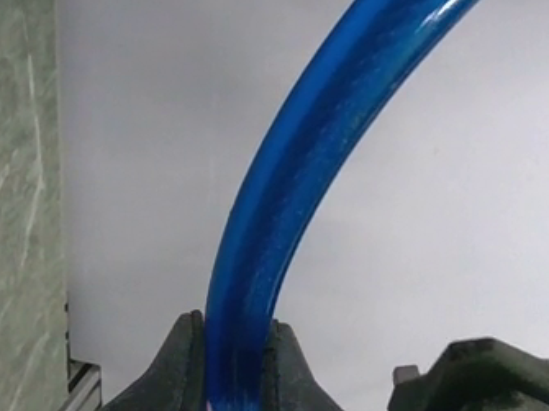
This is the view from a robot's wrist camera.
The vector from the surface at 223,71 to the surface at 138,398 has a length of 19.4 inches.
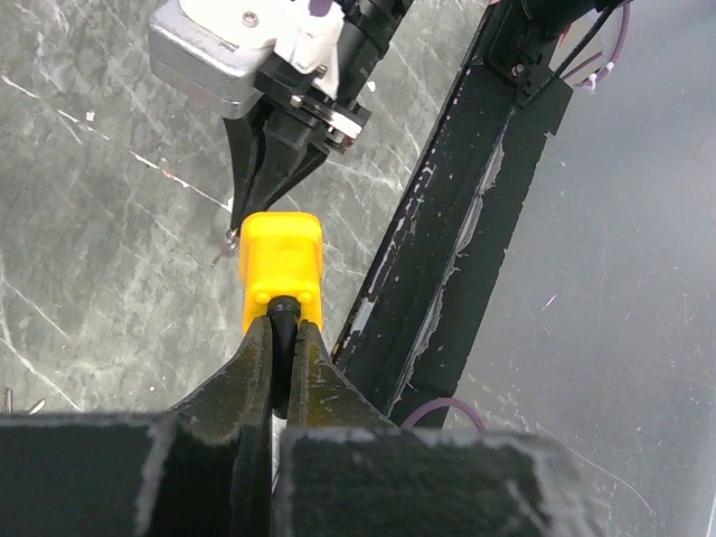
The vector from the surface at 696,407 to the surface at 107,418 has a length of 28.1 inches.
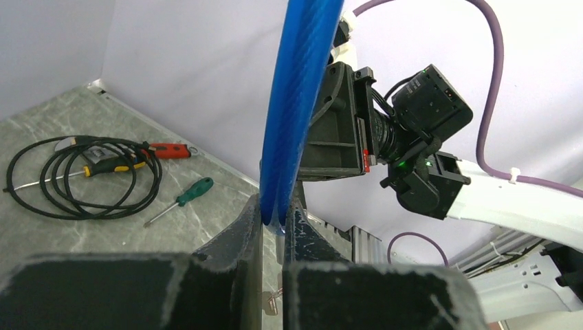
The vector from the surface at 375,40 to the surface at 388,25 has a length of 1.3 inches.
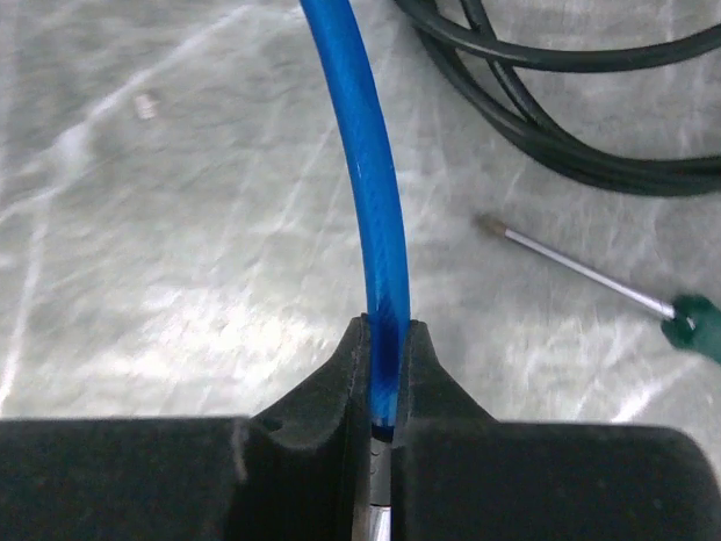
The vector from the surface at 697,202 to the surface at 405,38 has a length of 4.3 inches.
